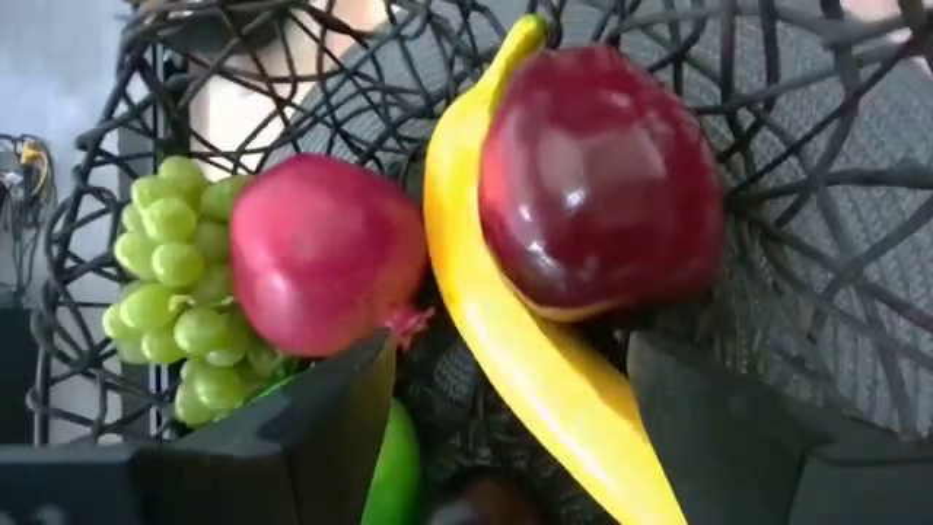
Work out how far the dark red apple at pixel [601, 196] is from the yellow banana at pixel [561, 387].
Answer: 6.4 centimetres
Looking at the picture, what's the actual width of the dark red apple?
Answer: 6.6 centimetres
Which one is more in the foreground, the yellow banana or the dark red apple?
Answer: the dark red apple
